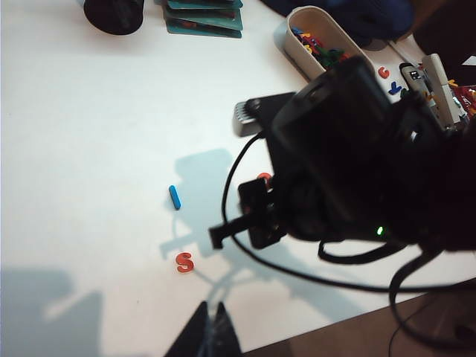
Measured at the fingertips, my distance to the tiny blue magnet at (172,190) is 354 millimetres.
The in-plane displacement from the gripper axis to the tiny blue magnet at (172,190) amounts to 87 millimetres left and 145 millimetres down.
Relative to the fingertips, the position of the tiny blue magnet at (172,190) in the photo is higher.
